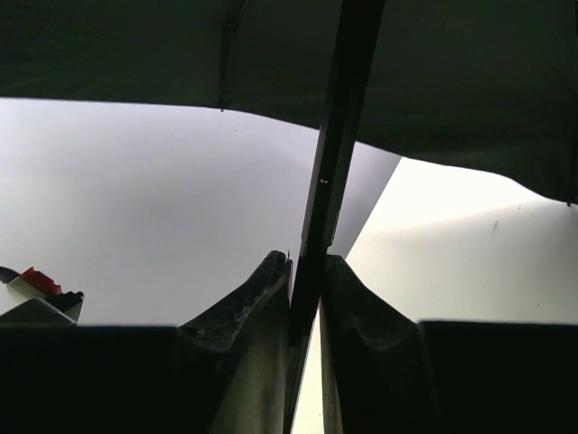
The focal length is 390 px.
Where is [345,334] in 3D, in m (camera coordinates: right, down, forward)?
(0.011, 0.023, 0.074)

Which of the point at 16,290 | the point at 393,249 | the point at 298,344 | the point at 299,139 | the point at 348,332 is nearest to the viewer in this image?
the point at 348,332

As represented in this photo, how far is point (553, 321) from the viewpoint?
378 millimetres

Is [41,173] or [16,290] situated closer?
[16,290]

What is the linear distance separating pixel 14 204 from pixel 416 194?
603 mm

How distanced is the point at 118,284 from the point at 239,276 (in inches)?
7.60

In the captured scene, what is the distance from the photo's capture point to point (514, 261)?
1.468 feet

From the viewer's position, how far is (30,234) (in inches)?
22.05

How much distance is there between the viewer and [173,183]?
24.85 inches

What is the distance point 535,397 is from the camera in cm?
3.0

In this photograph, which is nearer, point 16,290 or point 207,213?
point 16,290

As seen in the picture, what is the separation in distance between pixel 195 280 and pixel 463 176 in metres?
0.47

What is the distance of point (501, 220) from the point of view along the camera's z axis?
49.2cm

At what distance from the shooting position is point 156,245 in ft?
2.07

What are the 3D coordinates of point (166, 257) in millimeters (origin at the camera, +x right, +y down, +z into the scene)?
(-196, 65, 640)

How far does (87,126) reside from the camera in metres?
0.57

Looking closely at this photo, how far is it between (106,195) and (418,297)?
47.9 cm
